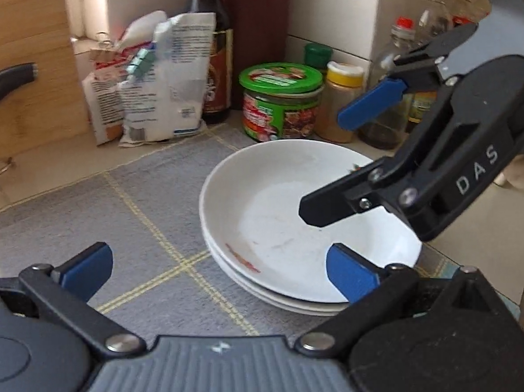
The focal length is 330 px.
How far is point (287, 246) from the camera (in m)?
0.26
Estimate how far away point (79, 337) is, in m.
0.06
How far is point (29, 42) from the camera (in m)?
0.28
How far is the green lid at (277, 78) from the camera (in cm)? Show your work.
Real size ≈ 10.1 cm
Edges: (239, 78), (322, 78)
Apparent size = 322 - 239 = 83 px
Distance = focal length × real size / apparent size = 330 × 10.1 / 83 = 40.2 cm
